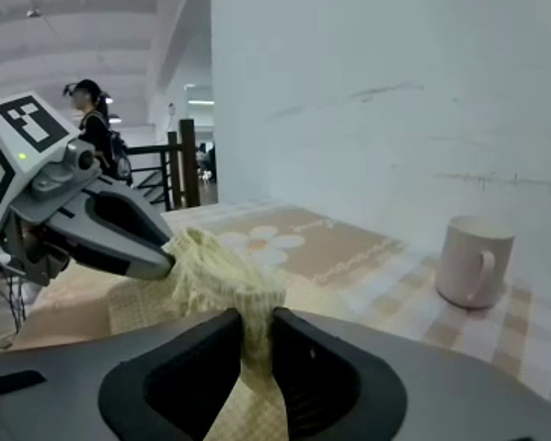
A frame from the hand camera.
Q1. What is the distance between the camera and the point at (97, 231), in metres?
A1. 0.144 m.

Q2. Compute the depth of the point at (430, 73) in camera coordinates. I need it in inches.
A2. 11.7 in.

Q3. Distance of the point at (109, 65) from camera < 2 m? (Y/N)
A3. N.

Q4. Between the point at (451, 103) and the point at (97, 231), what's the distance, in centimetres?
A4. 47.4 cm.

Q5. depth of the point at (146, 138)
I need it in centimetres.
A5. 487.8 cm.

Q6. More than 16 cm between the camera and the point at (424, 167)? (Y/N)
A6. Y.

